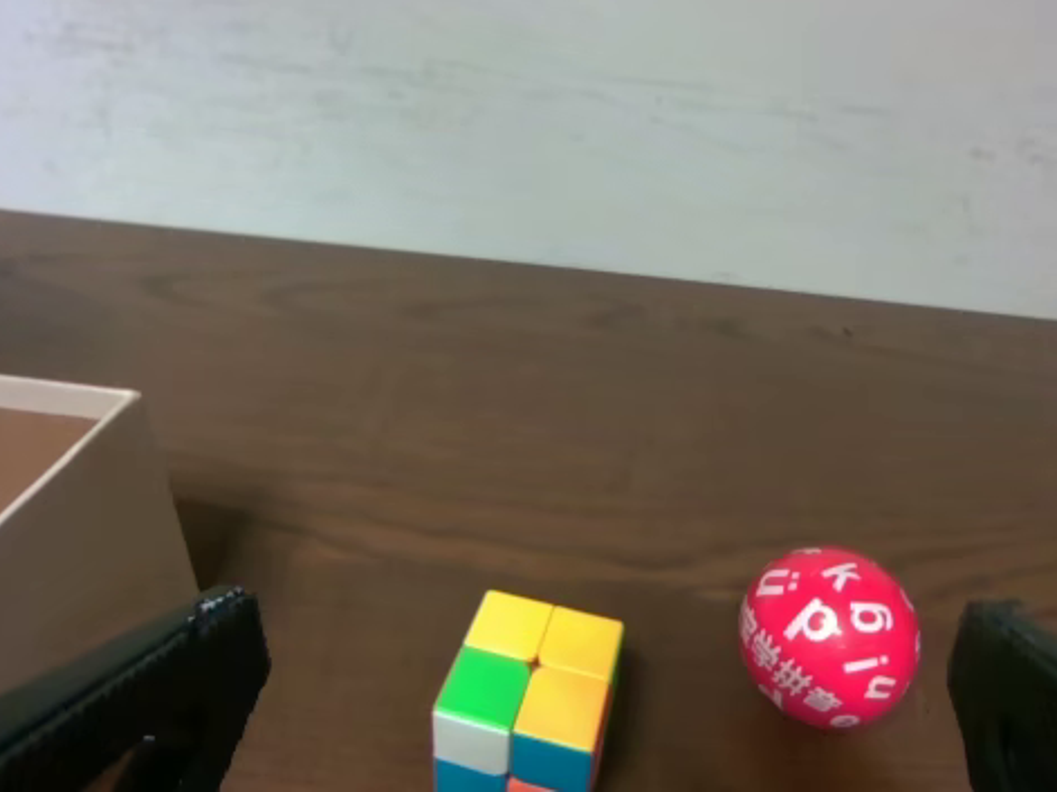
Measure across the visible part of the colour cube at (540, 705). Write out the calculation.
True size ≈ 4.9 cm
Edges: (445, 686), (605, 718)
Size in pixels = sqrt((605 - 445)^2 + (718 - 686)^2) = 163 px
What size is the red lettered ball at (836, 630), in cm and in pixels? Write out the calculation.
True size ≈ 6.0 cm
Edges: (769, 697), (890, 577)
Size in pixels = sqrt((890 - 769)^2 + (697 - 577)^2) = 170 px
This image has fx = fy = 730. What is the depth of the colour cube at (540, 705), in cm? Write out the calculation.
Depth = focal length * true size / size in pixels = 730 * 4.9 / 163 = 21.9 cm
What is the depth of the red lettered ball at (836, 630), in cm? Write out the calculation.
Depth = focal length * true size / size in pixels = 730 * 6.0 / 170 = 25.8 cm
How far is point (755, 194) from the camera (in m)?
0.577
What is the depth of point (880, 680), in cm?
23.9
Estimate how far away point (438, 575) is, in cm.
31.9
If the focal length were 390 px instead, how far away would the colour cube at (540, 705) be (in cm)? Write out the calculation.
Depth = focal length * true size / size in pixels = 390 * 4.9 / 163 = 11.7 cm
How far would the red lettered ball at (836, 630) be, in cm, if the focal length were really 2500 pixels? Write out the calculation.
Depth = focal length * true size / size in pixels = 2500 * 6.0 / 170 = 88.2 cm
